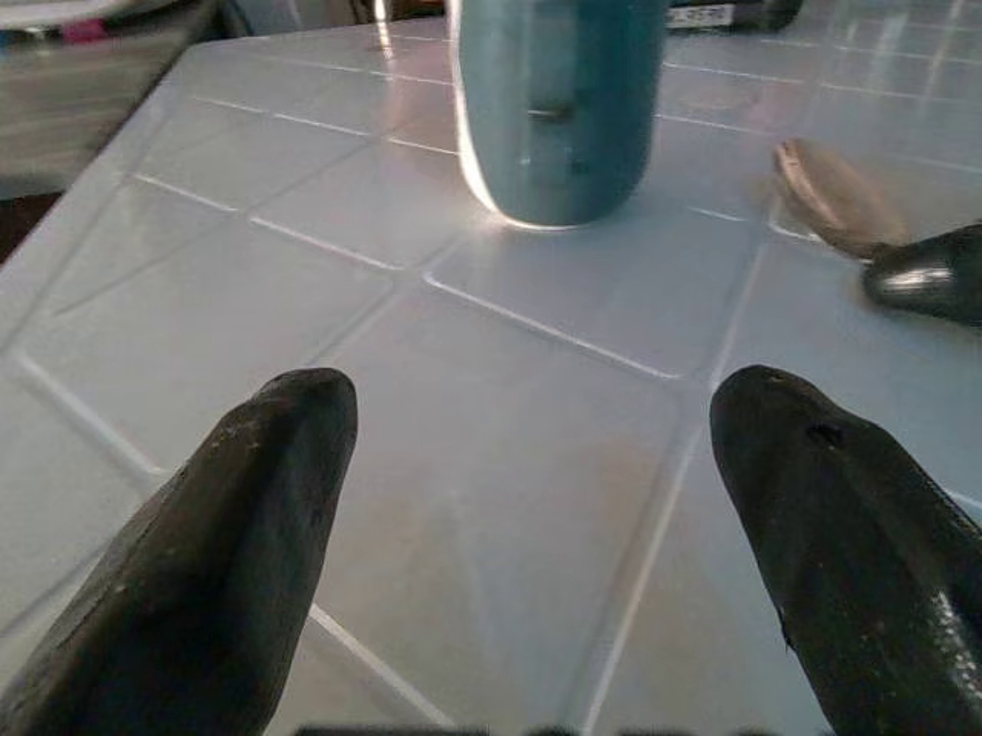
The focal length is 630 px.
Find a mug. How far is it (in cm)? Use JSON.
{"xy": [562, 98], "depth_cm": 19.3}
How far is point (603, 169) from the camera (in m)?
0.219
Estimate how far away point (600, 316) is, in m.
0.199
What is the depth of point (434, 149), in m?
0.318
